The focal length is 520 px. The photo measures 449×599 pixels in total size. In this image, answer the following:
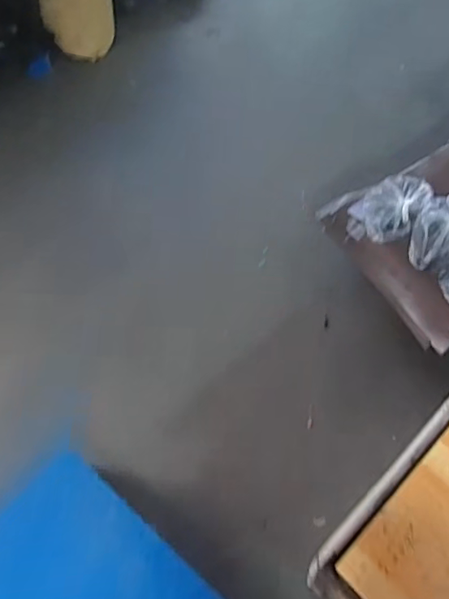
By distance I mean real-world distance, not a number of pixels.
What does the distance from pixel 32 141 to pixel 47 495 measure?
1.60m

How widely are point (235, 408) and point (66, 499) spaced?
50.8cm

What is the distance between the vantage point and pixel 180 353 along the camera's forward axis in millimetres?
1736

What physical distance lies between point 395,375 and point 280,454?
16.81 inches

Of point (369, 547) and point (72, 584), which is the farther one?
point (72, 584)

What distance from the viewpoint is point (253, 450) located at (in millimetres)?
1612

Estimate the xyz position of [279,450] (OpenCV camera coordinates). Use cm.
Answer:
(18.5, 43.8, 159.5)

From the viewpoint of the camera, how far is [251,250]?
71.53 inches

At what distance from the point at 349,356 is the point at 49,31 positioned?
202.5 centimetres

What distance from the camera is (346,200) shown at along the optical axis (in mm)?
1773

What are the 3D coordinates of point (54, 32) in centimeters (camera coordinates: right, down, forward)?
(-75.6, -125.6, 245.7)

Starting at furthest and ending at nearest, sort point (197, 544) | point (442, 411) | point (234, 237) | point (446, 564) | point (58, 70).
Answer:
point (58, 70)
point (234, 237)
point (197, 544)
point (442, 411)
point (446, 564)

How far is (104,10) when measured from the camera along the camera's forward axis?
256.6 centimetres

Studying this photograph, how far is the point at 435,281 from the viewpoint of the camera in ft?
4.88

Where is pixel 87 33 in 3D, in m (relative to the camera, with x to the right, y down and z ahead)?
(-0.636, -1.305, 2.546)

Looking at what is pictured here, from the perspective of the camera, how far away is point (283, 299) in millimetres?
1723

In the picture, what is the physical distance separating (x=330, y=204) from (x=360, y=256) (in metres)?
0.24

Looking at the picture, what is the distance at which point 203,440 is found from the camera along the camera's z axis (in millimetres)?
1657

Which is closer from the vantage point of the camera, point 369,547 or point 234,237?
point 369,547

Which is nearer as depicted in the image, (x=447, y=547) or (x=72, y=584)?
(x=447, y=547)

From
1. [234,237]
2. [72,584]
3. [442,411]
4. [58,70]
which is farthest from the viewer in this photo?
[58,70]

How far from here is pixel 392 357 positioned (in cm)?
161.9

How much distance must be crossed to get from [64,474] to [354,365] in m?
0.88
